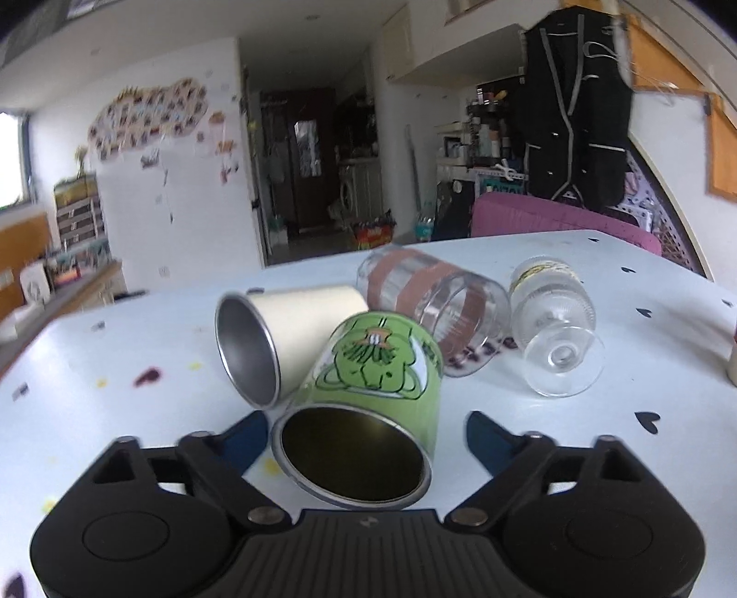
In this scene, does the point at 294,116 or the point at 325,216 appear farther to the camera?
the point at 325,216

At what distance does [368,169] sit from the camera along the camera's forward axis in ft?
10.003

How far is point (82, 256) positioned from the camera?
166.0cm

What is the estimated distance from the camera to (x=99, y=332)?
14.97 inches

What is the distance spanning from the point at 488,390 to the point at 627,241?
0.716 metres

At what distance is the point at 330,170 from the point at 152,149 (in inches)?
106.31

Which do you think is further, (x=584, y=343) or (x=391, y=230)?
(x=391, y=230)

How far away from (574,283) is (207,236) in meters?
2.425

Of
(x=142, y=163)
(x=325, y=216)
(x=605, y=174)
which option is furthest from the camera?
(x=325, y=216)

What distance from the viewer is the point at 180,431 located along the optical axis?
217 millimetres

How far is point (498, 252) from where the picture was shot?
20.88 inches

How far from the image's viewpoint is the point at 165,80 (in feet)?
5.053

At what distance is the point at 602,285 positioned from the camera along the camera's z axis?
39.7 cm

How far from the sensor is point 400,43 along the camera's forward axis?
158.3 cm

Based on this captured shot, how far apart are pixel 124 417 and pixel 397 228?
8.370 ft

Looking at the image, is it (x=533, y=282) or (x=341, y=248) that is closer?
(x=533, y=282)

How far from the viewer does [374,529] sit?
0.057 m

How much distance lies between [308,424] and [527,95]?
123.6cm

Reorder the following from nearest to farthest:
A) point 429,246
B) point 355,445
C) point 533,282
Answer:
1. point 355,445
2. point 533,282
3. point 429,246

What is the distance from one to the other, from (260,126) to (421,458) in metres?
4.371

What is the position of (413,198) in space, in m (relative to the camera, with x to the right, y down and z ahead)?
(0.341, -1.006, 2.372)

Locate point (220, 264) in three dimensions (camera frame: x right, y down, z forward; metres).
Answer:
(-1.068, -0.517, 2.305)

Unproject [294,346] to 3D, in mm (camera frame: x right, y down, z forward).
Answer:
(-47, 7, 216)
